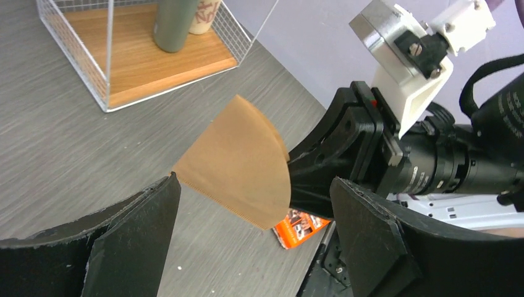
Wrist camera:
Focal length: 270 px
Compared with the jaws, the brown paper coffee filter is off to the left.
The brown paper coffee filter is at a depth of 21 cm.
